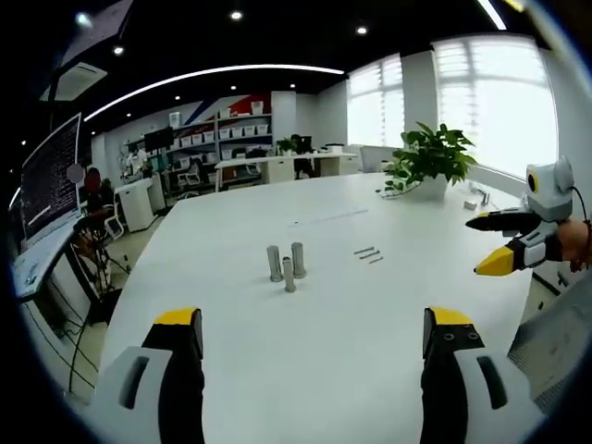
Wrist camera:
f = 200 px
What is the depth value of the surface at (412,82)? ~2.10 metres
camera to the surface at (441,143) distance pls ~0.66 metres
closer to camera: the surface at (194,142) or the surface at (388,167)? The surface at (388,167)
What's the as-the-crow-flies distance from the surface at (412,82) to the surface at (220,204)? ~3.16 metres
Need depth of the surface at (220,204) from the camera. ~0.76 metres
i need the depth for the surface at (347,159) ~3.29 metres
